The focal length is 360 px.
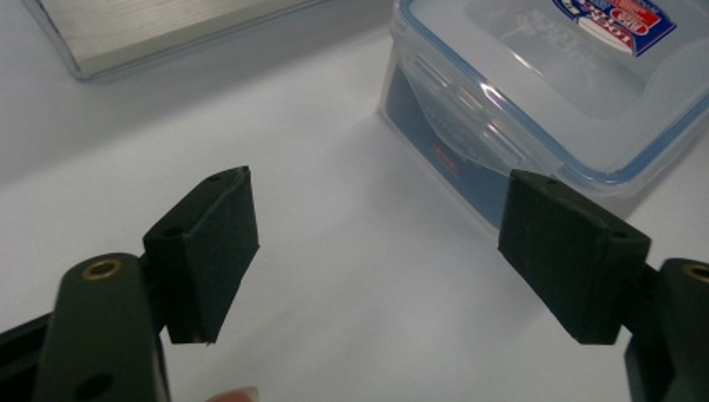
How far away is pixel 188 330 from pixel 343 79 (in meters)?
0.182

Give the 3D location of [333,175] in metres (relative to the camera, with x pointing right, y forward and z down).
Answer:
(-0.011, 0.190, -0.014)

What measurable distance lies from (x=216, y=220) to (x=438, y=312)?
0.116m

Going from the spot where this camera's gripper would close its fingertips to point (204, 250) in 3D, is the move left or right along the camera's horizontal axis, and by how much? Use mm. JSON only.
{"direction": "left", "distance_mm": 36}

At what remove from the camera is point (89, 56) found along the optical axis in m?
0.189

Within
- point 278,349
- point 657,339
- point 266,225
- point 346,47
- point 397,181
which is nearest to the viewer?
point 657,339

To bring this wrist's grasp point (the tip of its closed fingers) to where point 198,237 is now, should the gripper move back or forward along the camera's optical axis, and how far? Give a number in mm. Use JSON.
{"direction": "back", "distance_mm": 34}

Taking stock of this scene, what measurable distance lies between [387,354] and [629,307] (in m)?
0.097

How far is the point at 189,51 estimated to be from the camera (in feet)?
0.717

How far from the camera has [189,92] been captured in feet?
0.667

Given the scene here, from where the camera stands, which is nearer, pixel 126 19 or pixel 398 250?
pixel 398 250

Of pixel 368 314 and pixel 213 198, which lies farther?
pixel 368 314

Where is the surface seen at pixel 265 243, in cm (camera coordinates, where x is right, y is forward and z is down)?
(-4.1, 16.7, 1.9)

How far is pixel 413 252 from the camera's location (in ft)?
0.575

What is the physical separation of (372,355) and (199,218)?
0.104m

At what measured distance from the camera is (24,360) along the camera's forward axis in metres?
0.063

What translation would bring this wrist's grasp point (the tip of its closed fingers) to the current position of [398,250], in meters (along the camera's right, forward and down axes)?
(0.016, 0.067, 0.028)

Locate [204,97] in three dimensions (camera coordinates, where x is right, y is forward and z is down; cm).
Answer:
(-8.4, 20.3, -5.8)

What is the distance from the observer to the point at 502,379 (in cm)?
15.3

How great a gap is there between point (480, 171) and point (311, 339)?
0.107 metres

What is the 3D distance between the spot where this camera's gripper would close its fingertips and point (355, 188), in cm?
8.1

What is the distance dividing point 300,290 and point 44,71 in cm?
18.6

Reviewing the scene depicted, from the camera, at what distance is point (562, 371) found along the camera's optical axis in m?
0.158

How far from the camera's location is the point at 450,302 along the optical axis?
166mm

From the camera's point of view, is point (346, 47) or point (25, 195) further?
point (346, 47)

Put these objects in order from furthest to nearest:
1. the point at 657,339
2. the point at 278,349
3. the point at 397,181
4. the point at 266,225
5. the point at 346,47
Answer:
1. the point at 346,47
2. the point at 397,181
3. the point at 266,225
4. the point at 278,349
5. the point at 657,339

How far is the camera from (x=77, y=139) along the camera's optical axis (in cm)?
18.0
